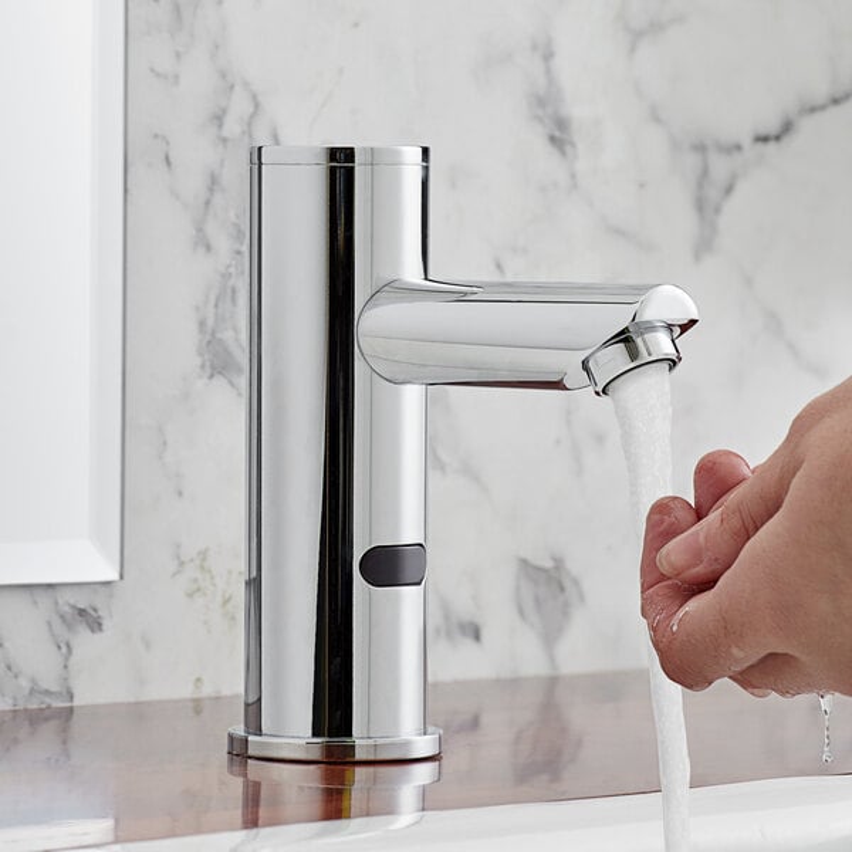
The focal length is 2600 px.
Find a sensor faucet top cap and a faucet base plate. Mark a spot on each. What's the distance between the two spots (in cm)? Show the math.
Sensor faucet top cap: pixel (340, 155), depth ≈ 69.0 cm
Faucet base plate: pixel (332, 746), depth ≈ 69.1 cm
Gap across the image ≈ 15.7 cm
Depth gap = 69.1 - 69.0 = 0.1 cm
Straight-line distance = sqrt(gap across the image^2 + depth gap^2) = sqrt(15.7^2 + 0.1^2) = 15.7 cm
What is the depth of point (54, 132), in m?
0.779
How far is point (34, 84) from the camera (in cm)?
77.7
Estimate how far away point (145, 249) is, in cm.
80.1
